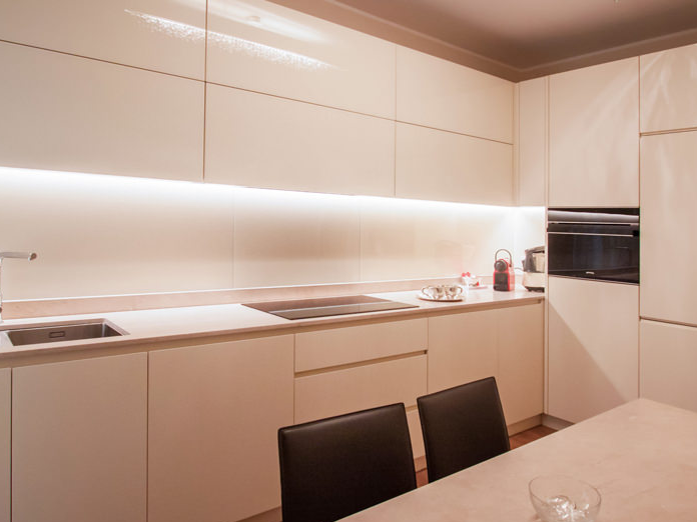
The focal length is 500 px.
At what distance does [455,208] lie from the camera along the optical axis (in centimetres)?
395

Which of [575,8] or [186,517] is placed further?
[575,8]

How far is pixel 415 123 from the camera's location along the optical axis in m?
3.26

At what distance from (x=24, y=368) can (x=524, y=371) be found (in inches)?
118

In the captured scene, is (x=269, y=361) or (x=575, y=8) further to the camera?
(x=575, y=8)

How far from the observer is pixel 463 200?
3623 mm

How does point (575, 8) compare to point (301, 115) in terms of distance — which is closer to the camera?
point (301, 115)

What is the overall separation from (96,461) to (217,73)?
1755 millimetres

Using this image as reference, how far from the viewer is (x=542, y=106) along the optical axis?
3.79 m

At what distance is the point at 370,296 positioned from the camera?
10.7 ft

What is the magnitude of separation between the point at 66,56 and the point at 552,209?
3.15 metres

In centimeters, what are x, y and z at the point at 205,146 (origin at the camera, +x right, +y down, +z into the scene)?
(-68, -54, 234)

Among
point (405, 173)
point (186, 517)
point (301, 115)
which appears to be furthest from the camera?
point (405, 173)

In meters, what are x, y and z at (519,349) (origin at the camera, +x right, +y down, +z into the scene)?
(1.13, 0.60, 3.50)

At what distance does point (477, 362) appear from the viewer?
3.20 m

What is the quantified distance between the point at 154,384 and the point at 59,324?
516 mm

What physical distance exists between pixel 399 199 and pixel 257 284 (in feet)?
4.07

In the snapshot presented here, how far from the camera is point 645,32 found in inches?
149

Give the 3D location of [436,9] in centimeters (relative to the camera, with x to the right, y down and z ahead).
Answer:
(56, -166, 341)

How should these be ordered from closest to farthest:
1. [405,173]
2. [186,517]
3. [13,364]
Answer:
1. [13,364]
2. [186,517]
3. [405,173]

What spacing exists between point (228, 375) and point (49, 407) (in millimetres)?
679

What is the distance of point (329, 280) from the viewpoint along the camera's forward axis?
322cm

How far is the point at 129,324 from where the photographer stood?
2.09 meters
